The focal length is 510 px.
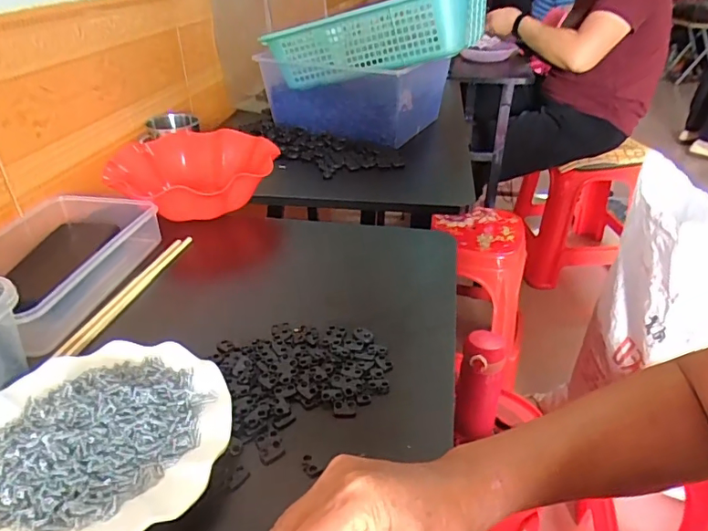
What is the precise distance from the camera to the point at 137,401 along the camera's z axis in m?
0.380

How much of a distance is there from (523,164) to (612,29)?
423mm

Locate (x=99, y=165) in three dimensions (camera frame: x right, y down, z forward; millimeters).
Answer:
(-364, -143, 735)

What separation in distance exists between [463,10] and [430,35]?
0.060m

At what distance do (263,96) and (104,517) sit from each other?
104.0 cm

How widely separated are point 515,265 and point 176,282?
2.837 feet

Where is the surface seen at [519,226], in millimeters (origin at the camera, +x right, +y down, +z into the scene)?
(422, -99, 1305)

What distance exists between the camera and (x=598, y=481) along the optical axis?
1.093 feet

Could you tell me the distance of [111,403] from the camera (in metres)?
0.369

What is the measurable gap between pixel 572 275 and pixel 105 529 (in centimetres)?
175.9

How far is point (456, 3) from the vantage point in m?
0.732

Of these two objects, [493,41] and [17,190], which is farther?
[493,41]

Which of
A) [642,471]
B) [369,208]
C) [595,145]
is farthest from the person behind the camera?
[595,145]

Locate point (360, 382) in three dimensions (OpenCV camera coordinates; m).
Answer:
(0.006, 0.097, 0.424)

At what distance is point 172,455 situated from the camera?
1.179 ft

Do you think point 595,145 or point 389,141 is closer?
point 389,141

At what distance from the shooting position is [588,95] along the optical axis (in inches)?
59.37

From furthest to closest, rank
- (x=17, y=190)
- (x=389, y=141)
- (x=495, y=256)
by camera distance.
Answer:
(x=495, y=256)
(x=389, y=141)
(x=17, y=190)

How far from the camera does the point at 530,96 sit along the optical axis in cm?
161.5

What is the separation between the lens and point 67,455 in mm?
340

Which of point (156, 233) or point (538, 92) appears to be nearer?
point (156, 233)

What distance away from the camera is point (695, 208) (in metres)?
0.875

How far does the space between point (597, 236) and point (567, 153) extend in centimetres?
68.5
